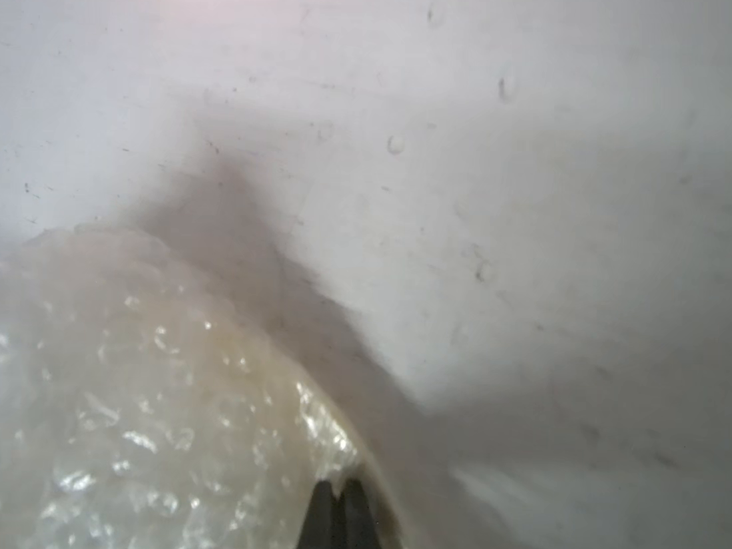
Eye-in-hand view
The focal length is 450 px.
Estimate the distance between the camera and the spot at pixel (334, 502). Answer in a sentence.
The depth of the spot at pixel (334, 502) is 8.9 centimetres.

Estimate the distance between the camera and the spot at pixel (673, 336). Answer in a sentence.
The depth of the spot at pixel (673, 336) is 8.0 centimetres.

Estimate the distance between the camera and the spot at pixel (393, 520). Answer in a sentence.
The depth of the spot at pixel (393, 520) is 10.3 centimetres.

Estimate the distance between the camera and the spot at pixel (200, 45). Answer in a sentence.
The depth of the spot at pixel (200, 45) is 10.8 centimetres.

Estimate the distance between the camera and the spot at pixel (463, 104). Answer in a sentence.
The depth of the spot at pixel (463, 104) is 8.7 centimetres.

